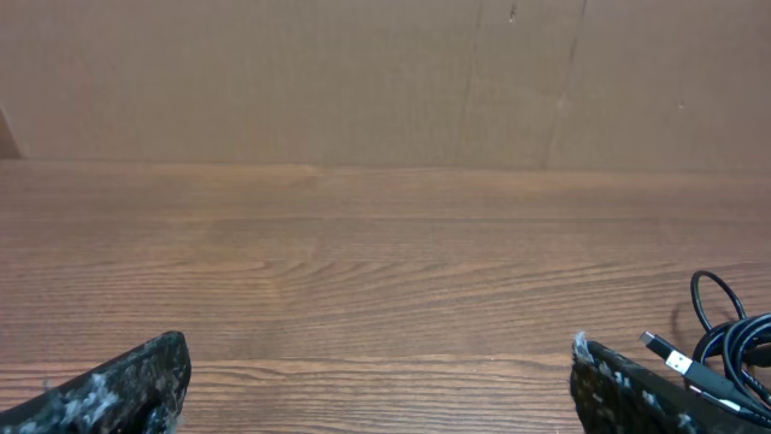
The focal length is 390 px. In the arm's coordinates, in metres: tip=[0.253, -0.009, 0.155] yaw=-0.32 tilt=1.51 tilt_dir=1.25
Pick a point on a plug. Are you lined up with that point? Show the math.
Plug: at (678, 359)
Where the gripper would land, going straight down: below the picture
Error right in the picture ~ 0.211 m
Error up in the picture ~ 0.122 m
Picture right, in the arm's axes = (cos(yaw), sin(yaw)) = (cos(-0.32), sin(-0.32)) = (0.949, -0.315)
Picture up, in the arm's axes = (-sin(yaw), cos(yaw)) = (0.315, 0.949)
Move = error right * picture right + error up * picture up = 0.211 * (0.949, -0.315) + 0.122 * (0.315, 0.949) = (0.239, 0.049) m
Goal = tip + move = (0.253, -0.009) + (0.239, 0.049) = (0.492, 0.040) m
Distance to move = sqrt(0.239**2 + 0.049**2) = 0.244 m
Lined up (within 0.02 m)? 0.244 >= 0.02, so no
